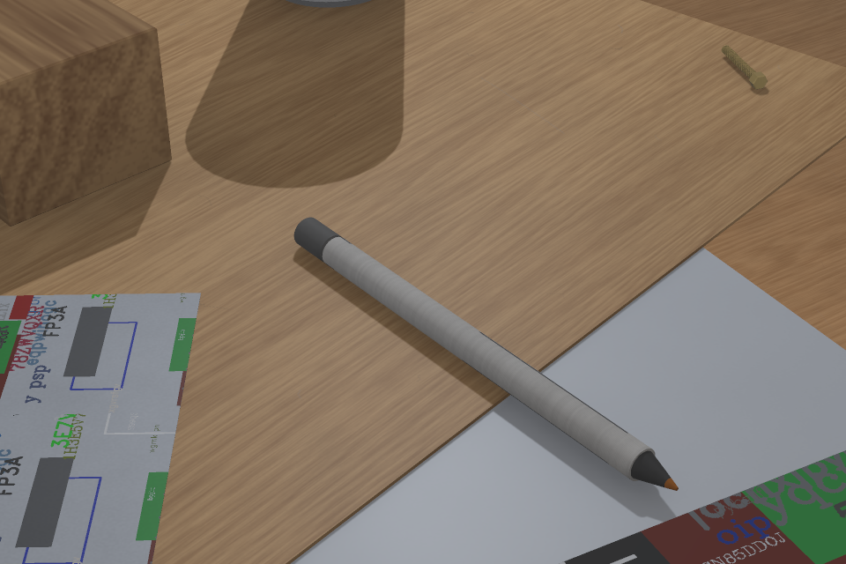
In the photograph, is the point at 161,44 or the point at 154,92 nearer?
the point at 154,92

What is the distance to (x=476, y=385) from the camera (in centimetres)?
40.5

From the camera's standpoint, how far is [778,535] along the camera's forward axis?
0.995ft

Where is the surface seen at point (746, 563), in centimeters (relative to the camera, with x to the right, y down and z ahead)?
(5.8, 5.0, 29.7)

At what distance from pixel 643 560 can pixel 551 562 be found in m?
0.060

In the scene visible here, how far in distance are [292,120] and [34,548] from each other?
19.5cm

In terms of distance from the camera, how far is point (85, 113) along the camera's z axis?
0.468 meters

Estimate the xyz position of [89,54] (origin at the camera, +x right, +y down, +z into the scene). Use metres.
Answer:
(-0.092, -0.063, 0.460)

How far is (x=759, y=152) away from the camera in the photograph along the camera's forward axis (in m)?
0.496

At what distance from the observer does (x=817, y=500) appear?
0.311 metres

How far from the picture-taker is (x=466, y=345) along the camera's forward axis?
407 mm

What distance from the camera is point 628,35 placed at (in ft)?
1.843

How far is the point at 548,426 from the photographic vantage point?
393 mm

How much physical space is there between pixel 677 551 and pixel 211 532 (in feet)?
0.368

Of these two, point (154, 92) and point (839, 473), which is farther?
point (154, 92)

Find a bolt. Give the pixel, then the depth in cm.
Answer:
(753,76), 52.7 cm

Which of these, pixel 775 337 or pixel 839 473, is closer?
pixel 839 473

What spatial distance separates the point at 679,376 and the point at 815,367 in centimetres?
3.4
